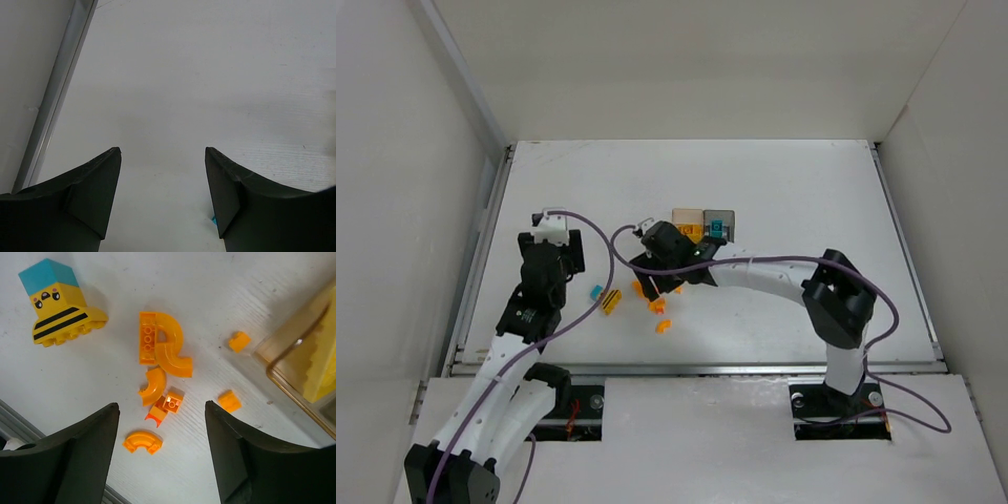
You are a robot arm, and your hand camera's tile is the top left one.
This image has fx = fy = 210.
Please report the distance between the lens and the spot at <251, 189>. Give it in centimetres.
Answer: 7 cm
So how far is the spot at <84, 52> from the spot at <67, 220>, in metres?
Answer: 0.43 m
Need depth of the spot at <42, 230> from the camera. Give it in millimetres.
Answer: 61 mm
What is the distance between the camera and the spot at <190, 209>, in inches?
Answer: 12 in
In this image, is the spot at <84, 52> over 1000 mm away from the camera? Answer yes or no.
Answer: no
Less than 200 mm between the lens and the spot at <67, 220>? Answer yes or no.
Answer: yes
